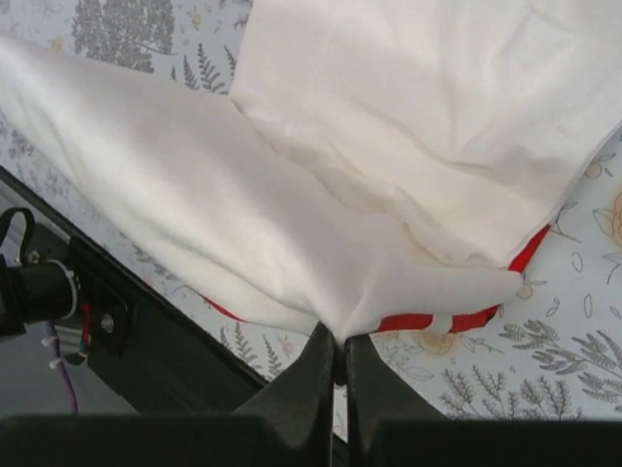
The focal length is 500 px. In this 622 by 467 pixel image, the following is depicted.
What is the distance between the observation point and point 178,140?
181 mm

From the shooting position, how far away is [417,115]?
303 mm

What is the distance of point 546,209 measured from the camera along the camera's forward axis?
0.848 ft

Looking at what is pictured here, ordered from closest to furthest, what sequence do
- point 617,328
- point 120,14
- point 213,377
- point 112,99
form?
point 112,99
point 617,328
point 213,377
point 120,14

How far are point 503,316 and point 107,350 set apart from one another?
1.397ft

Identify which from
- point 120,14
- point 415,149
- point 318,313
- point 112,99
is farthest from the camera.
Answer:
point 120,14

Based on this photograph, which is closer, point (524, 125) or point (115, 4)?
point (524, 125)

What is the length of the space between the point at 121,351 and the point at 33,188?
8.95 inches

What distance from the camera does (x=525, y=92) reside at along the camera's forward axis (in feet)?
0.867

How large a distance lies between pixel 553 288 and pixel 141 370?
40.5 cm

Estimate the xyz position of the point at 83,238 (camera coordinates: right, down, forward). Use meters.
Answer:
(-0.243, 0.006, 0.551)

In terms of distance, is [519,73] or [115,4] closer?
[519,73]

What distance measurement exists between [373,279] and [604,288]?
0.180 meters

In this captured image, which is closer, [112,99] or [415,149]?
[112,99]

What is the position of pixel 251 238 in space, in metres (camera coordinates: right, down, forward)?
(-0.018, 0.002, 0.153)

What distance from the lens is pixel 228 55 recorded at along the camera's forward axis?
40.2 cm

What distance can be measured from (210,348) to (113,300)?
0.447 feet

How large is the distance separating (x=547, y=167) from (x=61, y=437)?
0.871 ft

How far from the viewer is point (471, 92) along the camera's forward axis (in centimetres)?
28.4

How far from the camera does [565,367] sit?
269 millimetres

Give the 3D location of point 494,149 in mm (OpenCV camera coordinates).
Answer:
(101, -46, 271)

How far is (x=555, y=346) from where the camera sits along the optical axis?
0.892ft

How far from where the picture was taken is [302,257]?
0.143 meters
